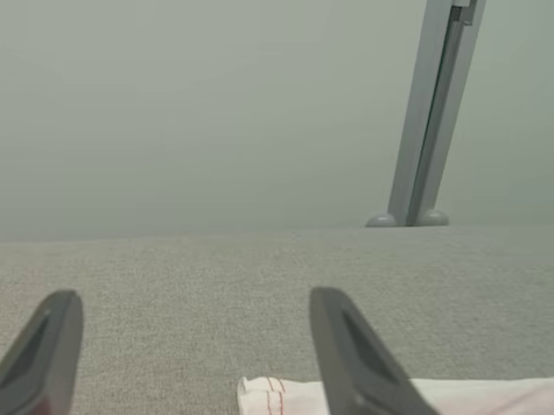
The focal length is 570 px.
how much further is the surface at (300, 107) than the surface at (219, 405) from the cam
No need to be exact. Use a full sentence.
Seen from the camera, the surface at (300, 107) lies further off than the surface at (219, 405) by about 43 cm.
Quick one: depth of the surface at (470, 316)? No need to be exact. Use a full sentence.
Seen from the camera, the surface at (470, 316) lies at a depth of 33 cm.
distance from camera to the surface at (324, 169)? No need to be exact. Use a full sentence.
Measured from the camera, the surface at (324, 169) is 72 cm away.
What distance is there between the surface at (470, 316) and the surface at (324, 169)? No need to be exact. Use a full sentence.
Measured in 3D, the distance from the surface at (470, 316) to the surface at (324, 169) is 41 cm.
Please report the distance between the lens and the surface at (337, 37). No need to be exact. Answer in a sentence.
The distance between the camera and the surface at (337, 37) comes out to 66 cm.
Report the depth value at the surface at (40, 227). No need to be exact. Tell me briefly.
The surface at (40, 227) is at a depth of 68 cm.
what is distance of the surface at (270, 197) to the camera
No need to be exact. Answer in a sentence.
The distance between the camera and the surface at (270, 197) comes out to 72 cm.
